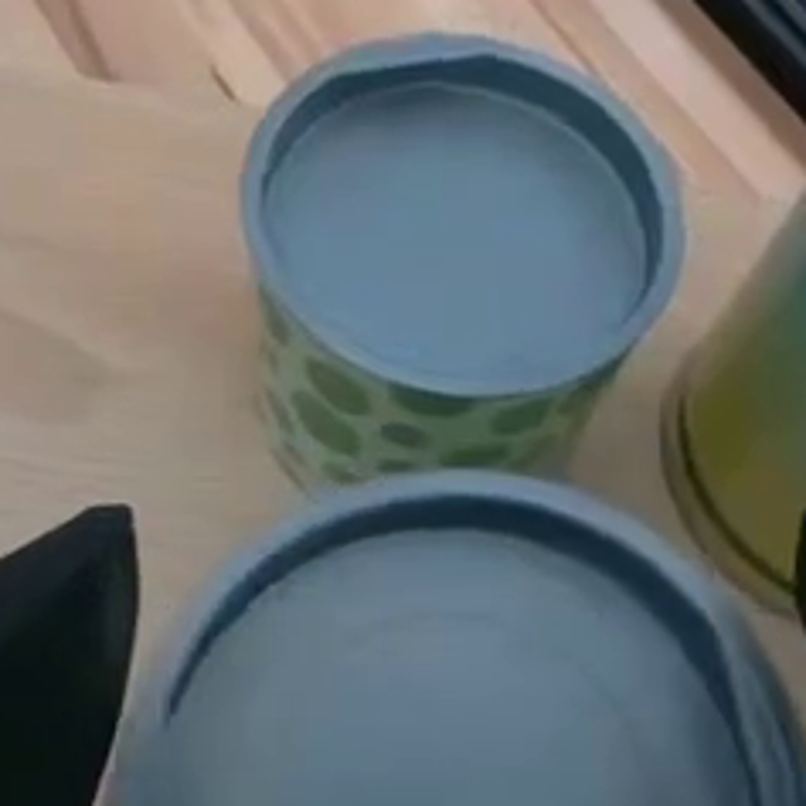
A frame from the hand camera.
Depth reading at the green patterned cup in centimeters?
17.0
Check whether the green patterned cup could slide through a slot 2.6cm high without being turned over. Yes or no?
no
